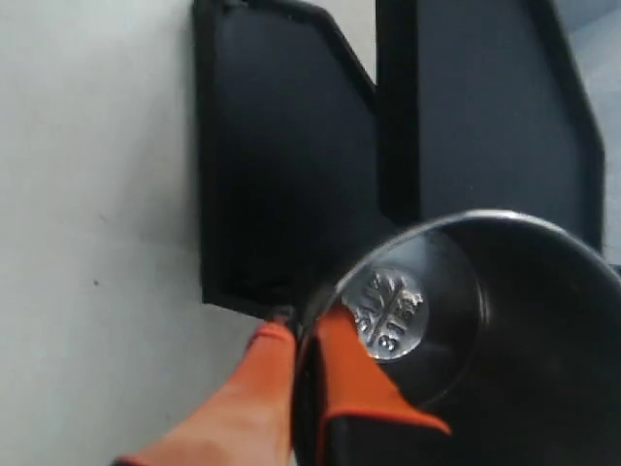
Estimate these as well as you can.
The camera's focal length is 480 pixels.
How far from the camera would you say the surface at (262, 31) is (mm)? about 350 millimetres
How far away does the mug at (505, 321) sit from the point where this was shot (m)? about 0.154 metres
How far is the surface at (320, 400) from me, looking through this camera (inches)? about 3.4 inches
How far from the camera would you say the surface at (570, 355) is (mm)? about 138 millimetres
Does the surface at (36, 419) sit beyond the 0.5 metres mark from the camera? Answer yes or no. no
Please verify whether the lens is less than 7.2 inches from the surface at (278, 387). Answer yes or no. yes
